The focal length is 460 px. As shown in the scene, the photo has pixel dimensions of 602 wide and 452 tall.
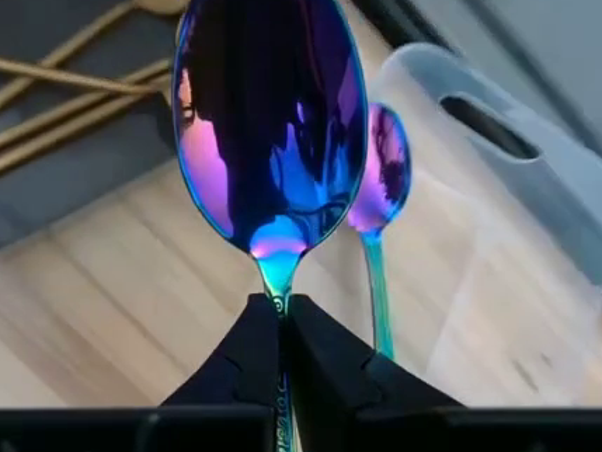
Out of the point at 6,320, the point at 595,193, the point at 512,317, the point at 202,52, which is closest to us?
the point at 202,52

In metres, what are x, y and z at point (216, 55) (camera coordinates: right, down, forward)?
(-0.019, -0.038, 0.100)

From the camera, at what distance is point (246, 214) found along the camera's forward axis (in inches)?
4.12

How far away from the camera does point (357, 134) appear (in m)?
0.110

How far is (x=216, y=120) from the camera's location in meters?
0.102

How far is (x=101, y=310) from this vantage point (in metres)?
0.220

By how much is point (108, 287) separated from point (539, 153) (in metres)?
0.289

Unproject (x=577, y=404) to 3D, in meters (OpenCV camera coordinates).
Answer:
(0.184, 0.121, 0.329)

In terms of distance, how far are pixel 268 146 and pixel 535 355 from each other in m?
0.288

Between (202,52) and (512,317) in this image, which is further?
(512,317)

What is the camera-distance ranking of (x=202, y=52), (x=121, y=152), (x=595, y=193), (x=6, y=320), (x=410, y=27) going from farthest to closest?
(x=595, y=193) > (x=410, y=27) > (x=121, y=152) > (x=6, y=320) > (x=202, y=52)

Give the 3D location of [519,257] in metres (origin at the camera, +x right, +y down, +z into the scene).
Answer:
(0.144, 0.021, 0.322)

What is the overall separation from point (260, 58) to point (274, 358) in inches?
2.58

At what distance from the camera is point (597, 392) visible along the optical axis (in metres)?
0.336

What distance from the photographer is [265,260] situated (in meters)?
0.107

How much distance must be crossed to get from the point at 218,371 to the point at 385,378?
0.025m

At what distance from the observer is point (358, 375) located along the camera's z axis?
0.069 metres

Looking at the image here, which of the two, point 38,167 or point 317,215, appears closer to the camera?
point 317,215

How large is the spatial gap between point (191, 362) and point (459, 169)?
0.681 ft

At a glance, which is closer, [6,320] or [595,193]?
[6,320]

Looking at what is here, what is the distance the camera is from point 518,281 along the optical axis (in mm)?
320

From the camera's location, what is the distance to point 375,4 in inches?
11.25

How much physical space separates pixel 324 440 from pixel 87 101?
209 mm
